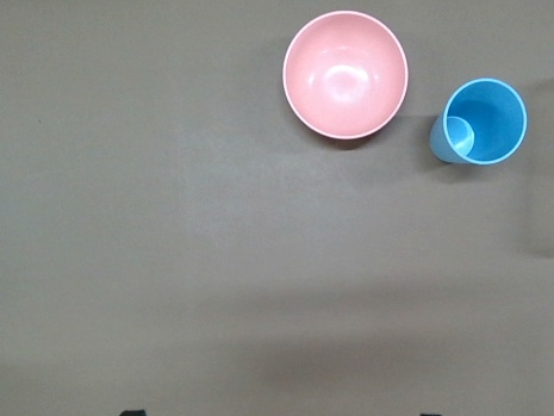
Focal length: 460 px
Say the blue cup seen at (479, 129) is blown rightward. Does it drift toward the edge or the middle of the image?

The edge.

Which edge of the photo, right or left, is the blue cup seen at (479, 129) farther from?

Left.

